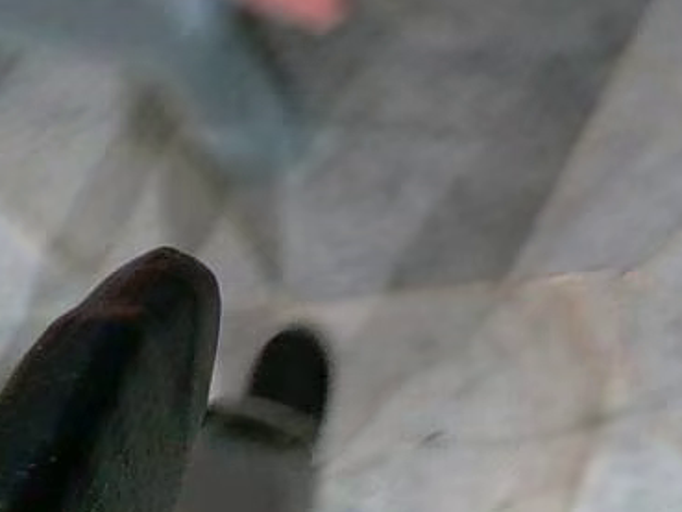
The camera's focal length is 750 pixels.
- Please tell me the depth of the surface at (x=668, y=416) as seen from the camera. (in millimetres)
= 648
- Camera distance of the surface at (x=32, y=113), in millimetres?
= 650
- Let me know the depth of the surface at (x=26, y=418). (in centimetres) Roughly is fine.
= 6
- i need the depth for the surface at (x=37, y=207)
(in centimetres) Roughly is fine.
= 65
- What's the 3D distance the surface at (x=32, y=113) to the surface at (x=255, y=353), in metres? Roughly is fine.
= 0.28
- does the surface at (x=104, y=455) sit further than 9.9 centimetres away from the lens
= No
